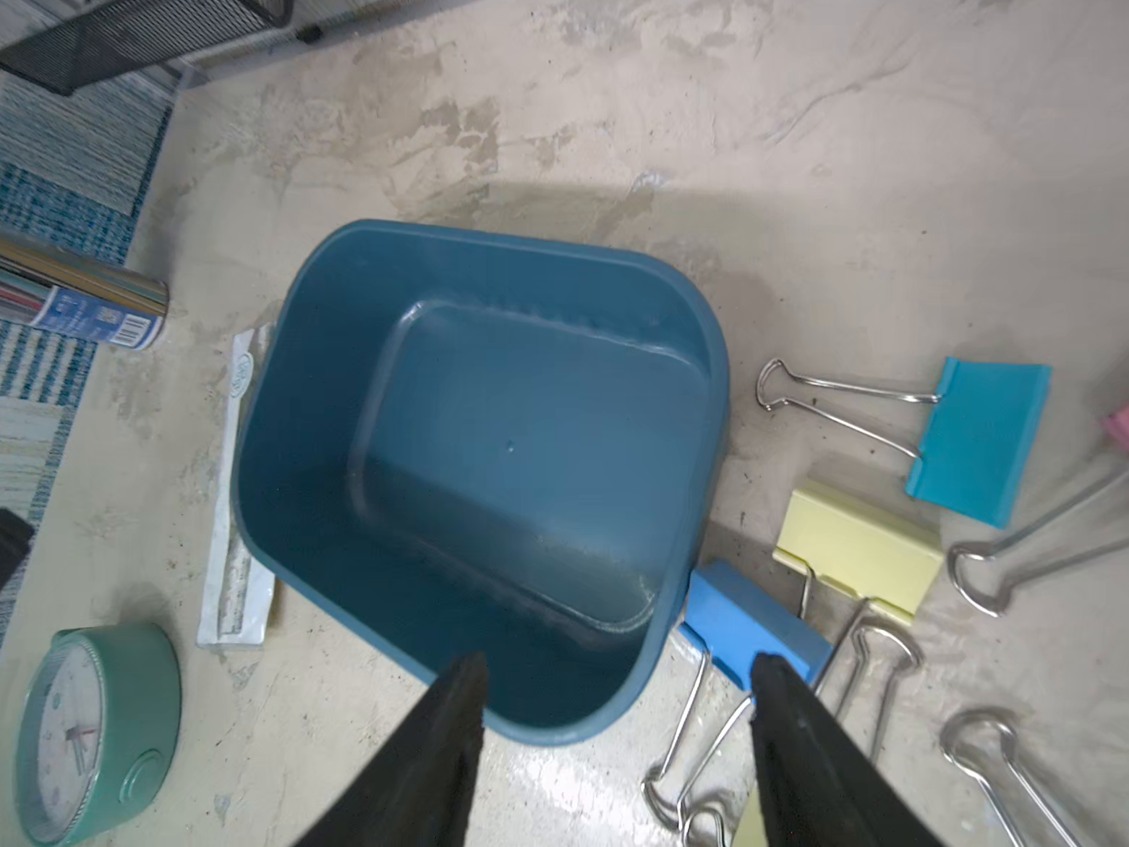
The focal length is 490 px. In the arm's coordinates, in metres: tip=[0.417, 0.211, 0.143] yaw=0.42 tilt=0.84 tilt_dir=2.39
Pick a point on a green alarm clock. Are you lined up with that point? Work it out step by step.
Green alarm clock: at (101, 718)
Spot straight below the gripper: (726, 630)
Offset right in the image ~ -0.399 m
Offset up in the image ~ -0.068 m
Image right, in the arm's axes = (cos(yaw), sin(yaw)) = (cos(0.42), sin(0.42)) = (0.913, 0.408)
Image up, in the arm's axes = (-sin(yaw), cos(yaw)) = (-0.408, 0.913)
Move = offset right * image right + offset up * image up = -0.399 * (0.913, 0.408) + (-0.068) * (-0.408, 0.913) = (-0.337, -0.225) m
Goal = tip + move = (0.417, 0.211) + (-0.337, -0.225) = (0.080, -0.014) m
Distance to move = sqrt((-0.337)**2 + (-0.225)**2) = 0.405 m
Lined up (within 0.02 m)? 0.405 >= 0.02, so no
